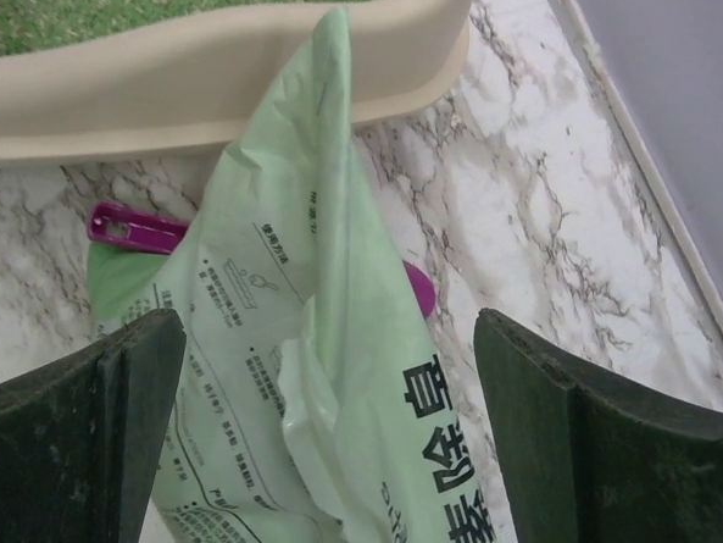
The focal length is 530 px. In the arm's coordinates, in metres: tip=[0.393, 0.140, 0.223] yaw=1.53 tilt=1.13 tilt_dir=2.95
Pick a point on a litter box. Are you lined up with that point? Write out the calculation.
Litter box: pixel (150, 90)
Going straight down, the gripper lands at: (303, 329)
Offset right in the picture ≈ -0.060 m
Offset up in the picture ≈ 0.116 m
Picture right, in the arm's axes = (cos(yaw), sin(yaw)) = (cos(1.53), sin(1.53)) = (0.041, 0.999)
Picture up, in the arm's axes = (-sin(yaw), cos(yaw)) = (-0.999, 0.041)
Move = offset right × picture right + offset up × picture up = -0.060 × (0.041, 0.999) + 0.116 × (-0.999, 0.041) = (-0.118, -0.055) m
Goal = tip + move = (0.393, 0.140) + (-0.118, -0.055) = (0.275, 0.085) m
Length of the move = √((-0.118)² + (-0.055)²) = 0.130 m
Lined up (within 0.02 m)? 0.130 ≥ 0.02, so no
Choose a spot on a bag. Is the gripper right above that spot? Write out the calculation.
Bag: pixel (315, 452)
Going straight down, the gripper lands at: (303, 329)
Offset right in the picture ≈ 0.005 m
Offset up in the picture ≈ -0.039 m
Picture right, in the arm's axes = (cos(yaw), sin(yaw)) = (cos(1.53), sin(1.53)) = (0.041, 0.999)
Picture up, in the arm's axes = (-sin(yaw), cos(yaw)) = (-0.999, 0.041)
Move = offset right × picture right + offset up × picture up = 0.005 × (0.041, 0.999) + (-0.039) × (-0.999, 0.041) = (0.039, 0.003) m
Goal = tip + move = (0.393, 0.140) + (0.039, 0.003) = (0.432, 0.143) m
Length of the move = √(0.039² + 0.003²) = 0.039 m
Lined up (within 0.02 m)? 0.039 ≥ 0.02, so no
